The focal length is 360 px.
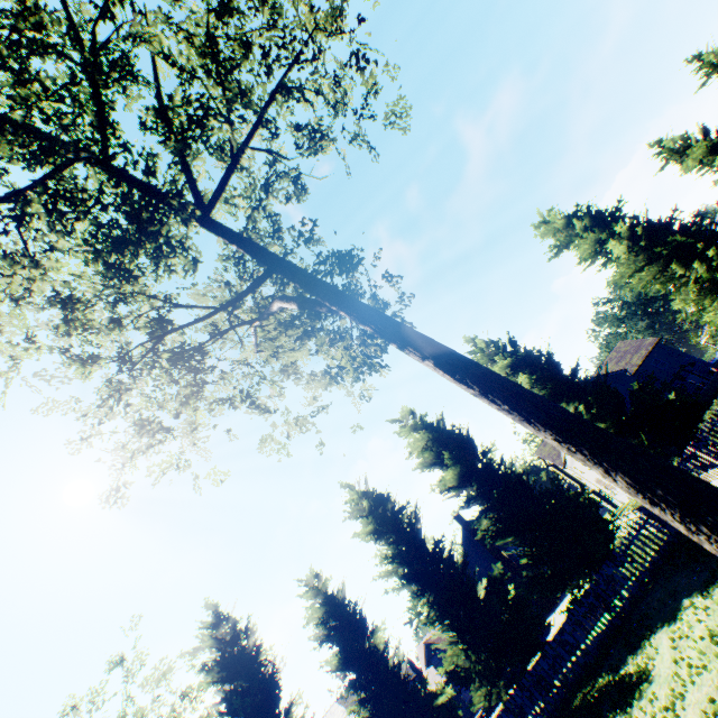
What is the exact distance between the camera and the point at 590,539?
13438 millimetres

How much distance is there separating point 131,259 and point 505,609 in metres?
19.5

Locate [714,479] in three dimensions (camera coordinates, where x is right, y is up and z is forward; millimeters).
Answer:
(7430, -2523, 7512)

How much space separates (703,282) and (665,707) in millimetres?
19122

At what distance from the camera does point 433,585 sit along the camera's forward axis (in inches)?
657

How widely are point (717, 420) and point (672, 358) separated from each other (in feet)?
136

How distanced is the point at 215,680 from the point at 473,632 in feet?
43.1

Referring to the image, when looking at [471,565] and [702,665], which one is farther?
[471,565]

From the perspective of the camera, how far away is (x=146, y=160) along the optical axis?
10.5m

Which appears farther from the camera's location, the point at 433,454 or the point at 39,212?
the point at 433,454

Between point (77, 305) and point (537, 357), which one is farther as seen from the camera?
point (537, 357)

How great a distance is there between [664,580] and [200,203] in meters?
17.9

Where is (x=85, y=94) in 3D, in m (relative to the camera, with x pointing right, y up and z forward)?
(-7.03, 6.80, 9.23)

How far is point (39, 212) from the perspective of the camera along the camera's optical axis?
10000 millimetres

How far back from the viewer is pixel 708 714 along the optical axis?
5.46m

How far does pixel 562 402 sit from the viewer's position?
60.6 ft

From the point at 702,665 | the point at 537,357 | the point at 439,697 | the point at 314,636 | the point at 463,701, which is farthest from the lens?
the point at 463,701

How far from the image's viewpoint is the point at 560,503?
15242 millimetres

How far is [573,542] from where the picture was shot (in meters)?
14.4

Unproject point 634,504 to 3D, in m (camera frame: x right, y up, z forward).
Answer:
(23.87, -12.59, 31.11)

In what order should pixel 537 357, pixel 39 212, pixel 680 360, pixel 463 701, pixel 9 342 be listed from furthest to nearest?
pixel 680 360 → pixel 463 701 → pixel 537 357 → pixel 39 212 → pixel 9 342

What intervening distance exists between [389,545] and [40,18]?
22545 mm

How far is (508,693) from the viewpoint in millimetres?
13547
